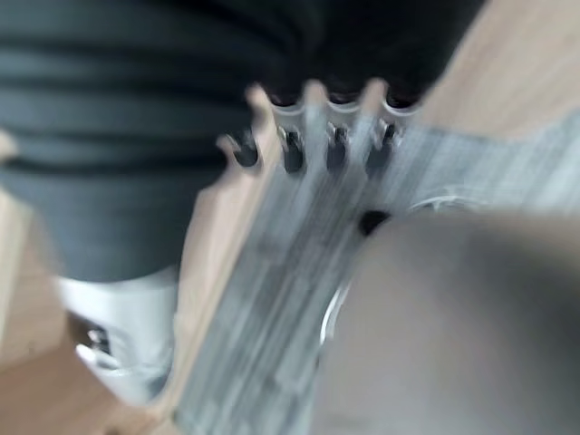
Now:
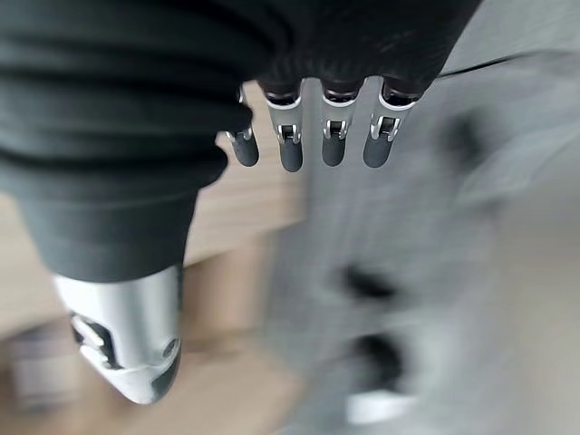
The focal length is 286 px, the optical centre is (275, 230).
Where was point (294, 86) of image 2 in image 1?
on the gripper
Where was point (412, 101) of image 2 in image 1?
on the gripper
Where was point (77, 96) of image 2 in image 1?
on the gripper
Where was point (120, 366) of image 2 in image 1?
on the gripper
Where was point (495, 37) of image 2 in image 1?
[496, 162]
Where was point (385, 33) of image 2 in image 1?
on the gripper
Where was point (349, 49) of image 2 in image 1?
on the gripper
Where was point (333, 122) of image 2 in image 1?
on the gripper
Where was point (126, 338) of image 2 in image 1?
on the gripper
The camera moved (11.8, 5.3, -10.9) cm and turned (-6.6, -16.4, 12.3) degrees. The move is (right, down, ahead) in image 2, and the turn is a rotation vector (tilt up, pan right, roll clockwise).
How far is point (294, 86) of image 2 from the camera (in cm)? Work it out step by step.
In image 1: it moves with the camera, so can't triangulate
Depth by eye ≈ 12.0 cm
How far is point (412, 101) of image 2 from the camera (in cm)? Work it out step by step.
In image 1: it moves with the camera, so can't triangulate
Depth by eye ≈ 12.0 cm
